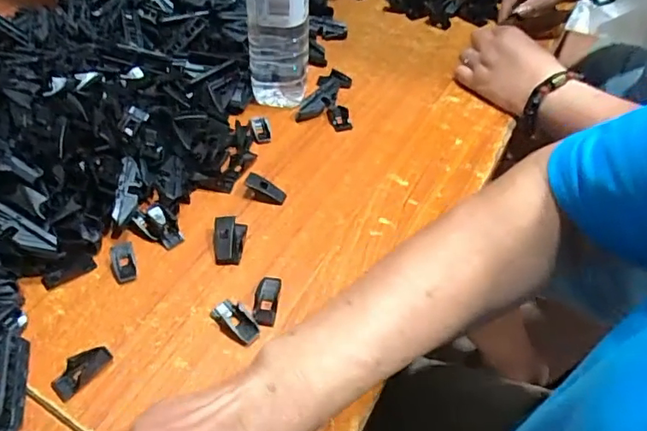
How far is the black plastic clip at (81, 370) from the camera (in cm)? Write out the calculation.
Edge pixels: (54, 391), (106, 347)
Actual size ≈ 4.9 cm
Apparent size = √((106 − 54)² + (391 − 347)²) = 68 px
Focal length ≈ 530 px
Distance = focal length × actual size ÷ apparent size = 530 × 4.9 ÷ 68 = 38.2 cm
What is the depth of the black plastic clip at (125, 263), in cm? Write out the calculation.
Edge pixels: (118, 242), (127, 283)
Actual size ≈ 3.6 cm
Apparent size = √((127 − 118)² + (283 − 242)²) = 42 px
Distance = focal length × actual size ÷ apparent size = 530 × 3.6 ÷ 42 = 45.4 cm
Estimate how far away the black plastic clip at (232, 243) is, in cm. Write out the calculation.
Edge pixels: (230, 216), (230, 265)
Actual size ≈ 4.2 cm
Apparent size = 265 − 216 = 49 px
Distance = focal length × actual size ÷ apparent size = 530 × 4.2 ÷ 49 = 45.4 cm
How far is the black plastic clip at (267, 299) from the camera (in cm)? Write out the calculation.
Edge pixels: (270, 276), (262, 326)
Actual size ≈ 4.0 cm
Apparent size = √((270 − 262)² + (326 − 276)²) = 51 px
Distance = focal length × actual size ÷ apparent size = 530 × 4.0 ÷ 51 = 41.6 cm
